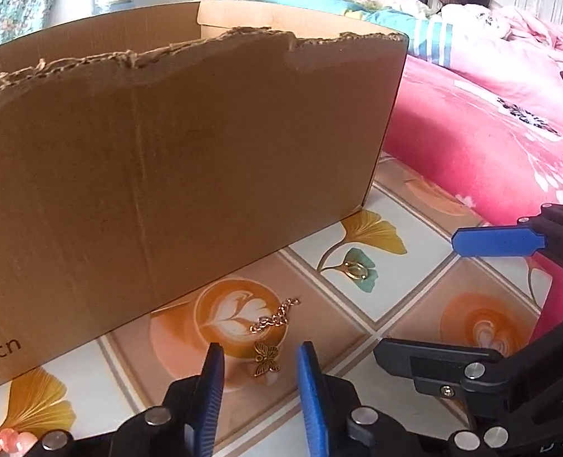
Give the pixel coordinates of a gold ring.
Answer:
(356, 271)

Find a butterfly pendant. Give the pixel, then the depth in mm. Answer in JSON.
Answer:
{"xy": [266, 358], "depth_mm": 131}

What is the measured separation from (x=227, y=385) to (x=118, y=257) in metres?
0.063

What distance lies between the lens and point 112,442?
59mm

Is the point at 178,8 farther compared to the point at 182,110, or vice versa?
the point at 178,8

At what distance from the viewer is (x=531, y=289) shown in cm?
17.6

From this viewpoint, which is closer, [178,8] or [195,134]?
[195,134]

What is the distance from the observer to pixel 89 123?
0.079m

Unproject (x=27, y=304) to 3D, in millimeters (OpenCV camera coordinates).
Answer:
(-89, 24, 94)

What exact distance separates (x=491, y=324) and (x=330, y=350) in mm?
95

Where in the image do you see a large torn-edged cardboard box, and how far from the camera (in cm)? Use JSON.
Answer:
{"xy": [104, 182], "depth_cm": 9.3}

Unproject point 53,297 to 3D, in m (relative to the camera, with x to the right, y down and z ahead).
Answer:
(-0.081, 0.022, 0.101)

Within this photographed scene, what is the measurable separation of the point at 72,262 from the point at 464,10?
104.9 cm

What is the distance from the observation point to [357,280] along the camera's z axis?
0.556ft

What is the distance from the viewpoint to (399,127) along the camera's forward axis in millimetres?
319

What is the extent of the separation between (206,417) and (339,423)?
34mm

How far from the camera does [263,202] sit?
5.87 inches

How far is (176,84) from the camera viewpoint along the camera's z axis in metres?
0.090

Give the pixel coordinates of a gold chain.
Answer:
(277,315)

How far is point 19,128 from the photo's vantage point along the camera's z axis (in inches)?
2.55

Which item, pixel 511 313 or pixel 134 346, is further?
pixel 511 313
